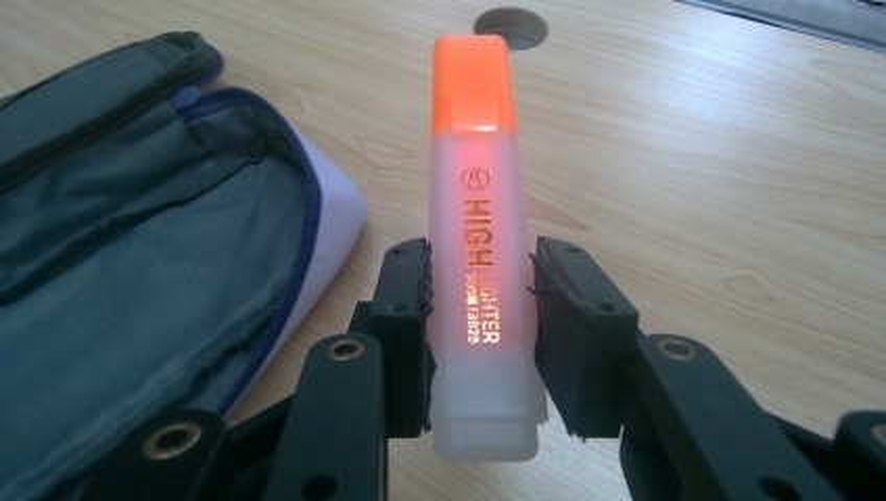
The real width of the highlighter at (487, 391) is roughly 2 cm.
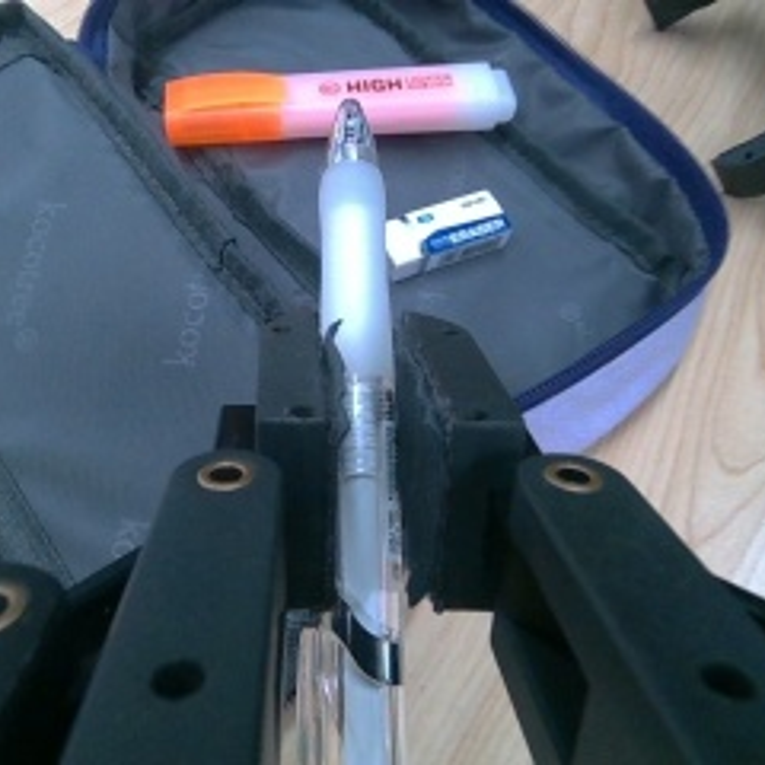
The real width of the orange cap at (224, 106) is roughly 2 cm.
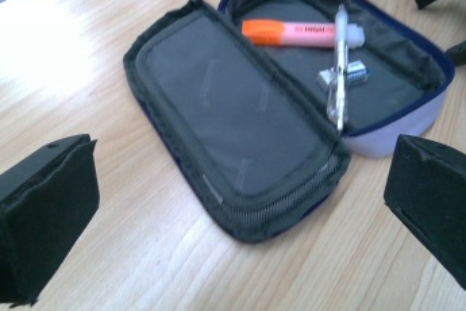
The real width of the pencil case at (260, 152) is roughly 11 cm.
